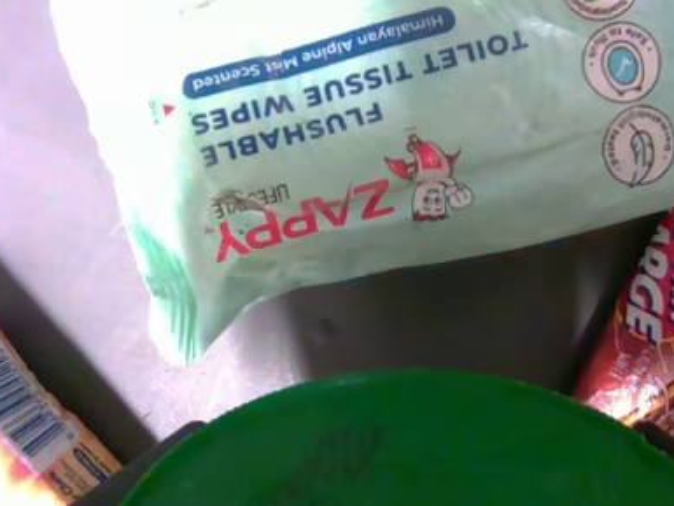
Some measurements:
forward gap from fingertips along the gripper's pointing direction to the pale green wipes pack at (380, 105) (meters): 0.031
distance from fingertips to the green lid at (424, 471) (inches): 1.3
